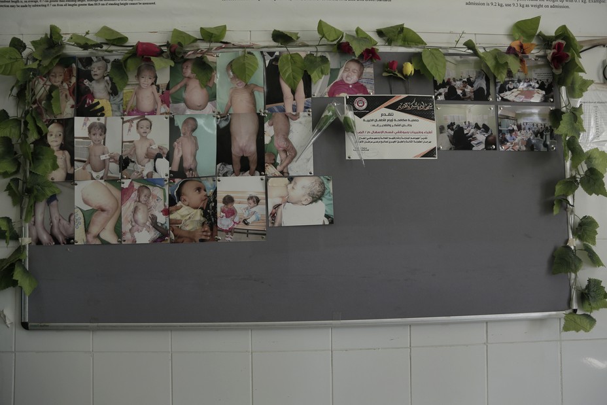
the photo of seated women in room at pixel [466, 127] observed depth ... 1.4 m
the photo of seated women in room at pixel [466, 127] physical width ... 0.2 m
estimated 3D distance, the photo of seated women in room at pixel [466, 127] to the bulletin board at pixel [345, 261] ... 0.6 m
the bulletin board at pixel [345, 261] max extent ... 1.8 m
